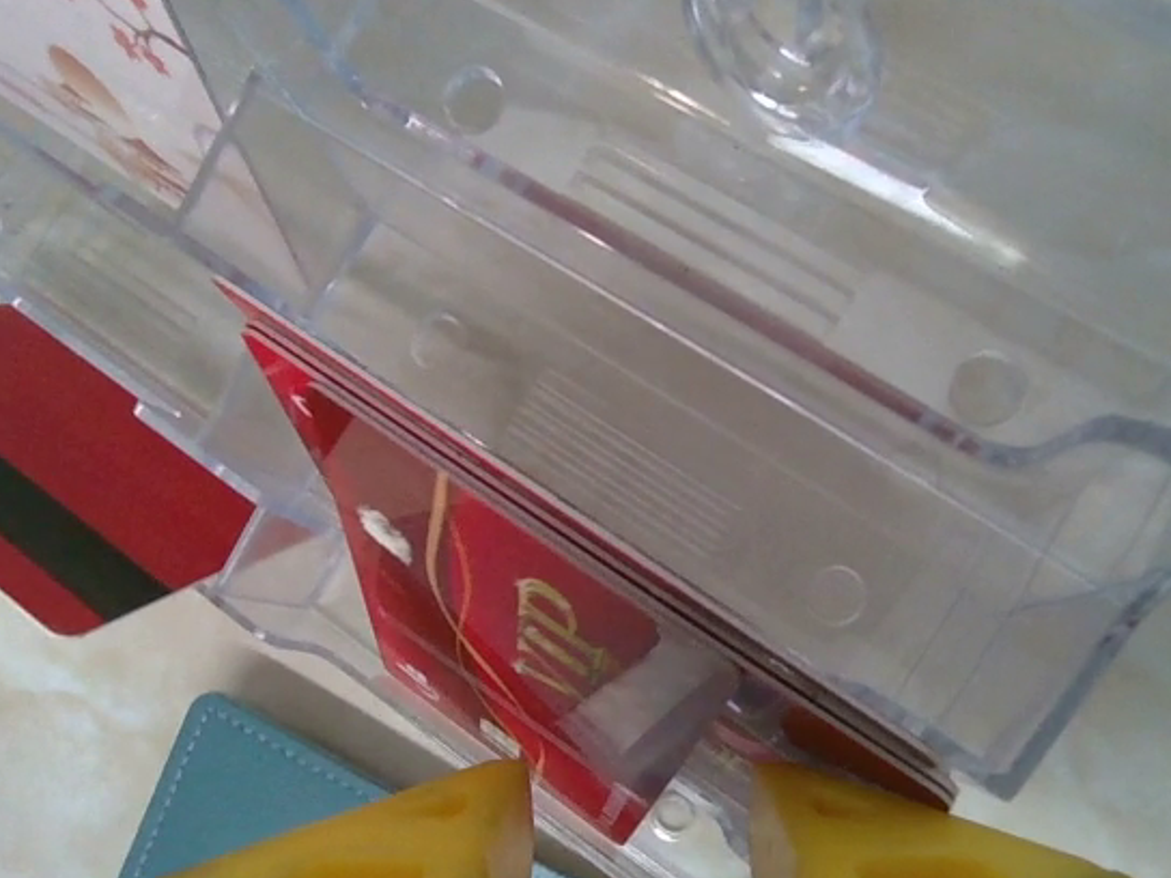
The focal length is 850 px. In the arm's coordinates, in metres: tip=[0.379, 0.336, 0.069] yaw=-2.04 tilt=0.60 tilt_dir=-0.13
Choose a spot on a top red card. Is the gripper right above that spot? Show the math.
Top red card: at (498, 616)
Going straight down, the gripper lands at: (659, 785)
Error right in the picture: about -0.018 m
Error up in the picture: about 0.020 m
Picture right, in the arm's axes = (cos(yaw), sin(yaw)) = (cos(-2.04), sin(-2.04)) = (-0.452, -0.892)
Picture up, in the arm's axes = (-sin(yaw), cos(yaw)) = (0.892, -0.452)
Move = error right * picture right + error up * picture up = -0.018 * (-0.452, -0.892) + 0.020 * (0.892, -0.452) = (0.026, 0.007) m
Target = tip + move = (0.379, 0.336) + (0.026, 0.007) = (0.405, 0.343) m
Distance to move = sqrt(0.026^2 + 0.007^2) = 0.027 m
Lined up (within 0.02 m)? 0.027 >= 0.02, so no
